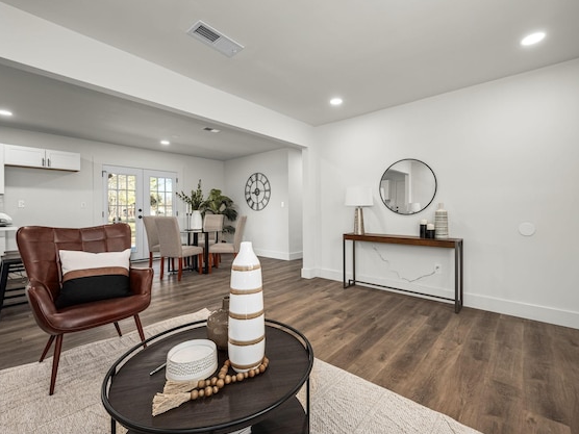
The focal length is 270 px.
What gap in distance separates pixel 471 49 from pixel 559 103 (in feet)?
3.48

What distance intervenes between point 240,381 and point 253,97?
10.00 feet

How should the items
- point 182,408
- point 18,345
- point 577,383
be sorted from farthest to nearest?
point 18,345, point 577,383, point 182,408

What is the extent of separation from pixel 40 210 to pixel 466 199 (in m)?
6.43

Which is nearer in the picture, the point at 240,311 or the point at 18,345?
the point at 240,311

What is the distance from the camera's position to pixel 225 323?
46.3 inches

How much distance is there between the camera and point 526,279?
261 centimetres

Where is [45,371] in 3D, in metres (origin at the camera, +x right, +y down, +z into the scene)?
(-1.62, 1.02, 1.82)

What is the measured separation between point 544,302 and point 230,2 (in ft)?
12.2

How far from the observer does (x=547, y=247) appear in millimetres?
2503

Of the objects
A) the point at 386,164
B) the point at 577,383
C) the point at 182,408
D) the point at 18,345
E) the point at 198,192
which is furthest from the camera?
the point at 198,192

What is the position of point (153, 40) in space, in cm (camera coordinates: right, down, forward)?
(-109, -142, 217)

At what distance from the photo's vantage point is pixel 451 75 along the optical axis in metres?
2.66

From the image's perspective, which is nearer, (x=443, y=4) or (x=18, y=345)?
(x=443, y=4)

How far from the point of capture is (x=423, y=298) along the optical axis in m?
3.21

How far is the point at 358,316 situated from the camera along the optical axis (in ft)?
8.81

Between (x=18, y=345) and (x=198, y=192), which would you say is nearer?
(x=18, y=345)

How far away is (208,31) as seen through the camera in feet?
6.76

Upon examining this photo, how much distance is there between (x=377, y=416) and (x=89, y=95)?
13.5ft

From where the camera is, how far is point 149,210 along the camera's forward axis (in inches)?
235

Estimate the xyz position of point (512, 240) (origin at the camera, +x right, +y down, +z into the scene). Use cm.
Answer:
(229, 25, 268)

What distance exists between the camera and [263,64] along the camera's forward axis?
8.23ft

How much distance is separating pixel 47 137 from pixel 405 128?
576cm
